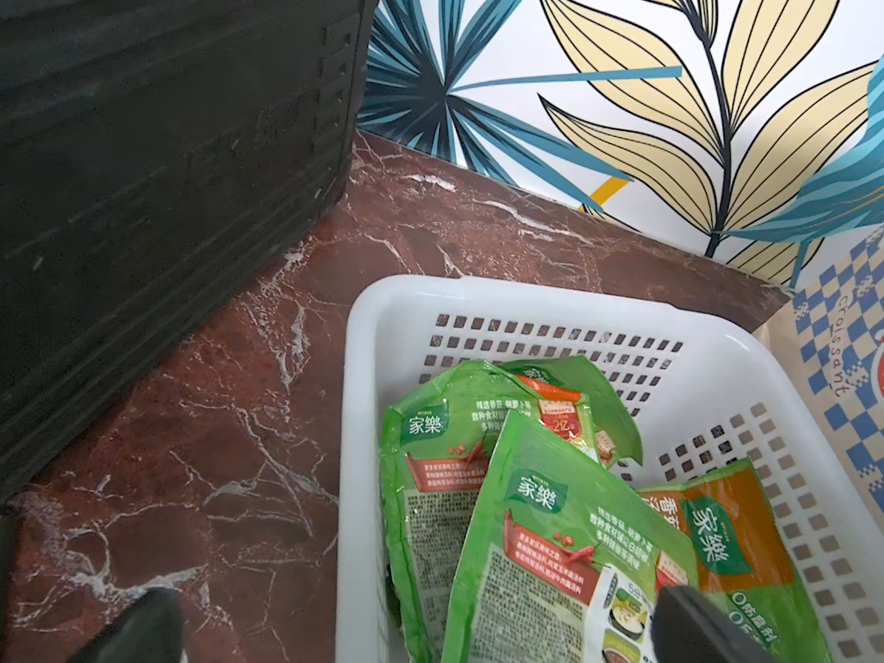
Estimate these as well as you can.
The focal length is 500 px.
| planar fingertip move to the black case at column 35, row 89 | 11.9 cm to the left, then 8.0 cm up |
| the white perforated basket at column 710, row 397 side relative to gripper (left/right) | Right |
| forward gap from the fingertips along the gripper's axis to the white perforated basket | 20.1 cm |
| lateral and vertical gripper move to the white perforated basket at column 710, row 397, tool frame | 18.7 cm to the right, then 9.2 cm down |
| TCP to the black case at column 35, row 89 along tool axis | 10.7 cm |
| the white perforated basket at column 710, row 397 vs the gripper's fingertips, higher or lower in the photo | Higher |
